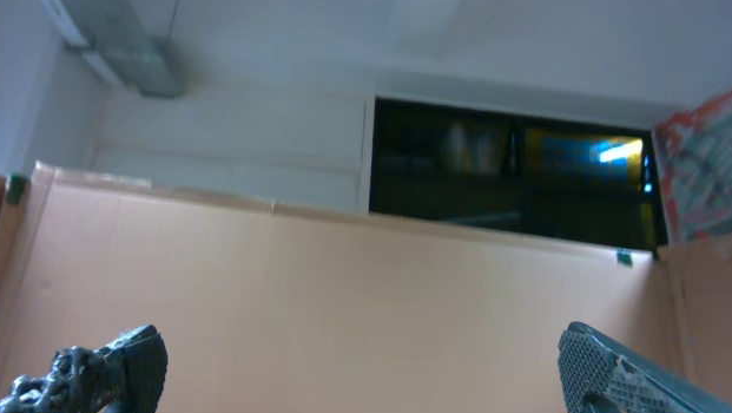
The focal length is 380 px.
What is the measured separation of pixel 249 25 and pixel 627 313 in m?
1.861

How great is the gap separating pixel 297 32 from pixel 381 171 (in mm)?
776

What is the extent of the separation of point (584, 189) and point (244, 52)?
190.5 cm

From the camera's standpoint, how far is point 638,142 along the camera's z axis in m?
2.206

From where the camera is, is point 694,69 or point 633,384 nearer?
point 633,384

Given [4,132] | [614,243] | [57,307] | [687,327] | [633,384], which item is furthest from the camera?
[614,243]

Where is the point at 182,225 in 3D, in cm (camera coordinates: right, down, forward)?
(-40.8, 4.3, 84.3)

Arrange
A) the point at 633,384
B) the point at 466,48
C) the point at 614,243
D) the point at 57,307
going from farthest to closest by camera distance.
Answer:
the point at 614,243
the point at 466,48
the point at 57,307
the point at 633,384

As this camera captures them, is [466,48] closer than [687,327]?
No

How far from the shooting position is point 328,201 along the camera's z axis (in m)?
1.853

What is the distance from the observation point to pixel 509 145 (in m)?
2.071

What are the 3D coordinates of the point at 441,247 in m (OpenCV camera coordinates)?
(0.186, 0.100, 0.945)

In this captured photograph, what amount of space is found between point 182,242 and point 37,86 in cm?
122.6

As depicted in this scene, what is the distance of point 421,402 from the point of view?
0.855 metres

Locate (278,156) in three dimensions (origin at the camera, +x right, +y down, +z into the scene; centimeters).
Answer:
(-42.6, -24.4, 187.0)

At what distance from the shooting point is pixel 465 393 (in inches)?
34.50

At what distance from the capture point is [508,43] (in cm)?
188.8

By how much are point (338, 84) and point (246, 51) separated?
473 mm

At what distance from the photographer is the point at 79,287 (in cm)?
78.0

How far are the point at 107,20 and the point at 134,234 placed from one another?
4.034ft

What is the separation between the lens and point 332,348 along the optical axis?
2.779ft

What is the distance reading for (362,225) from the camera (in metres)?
0.921
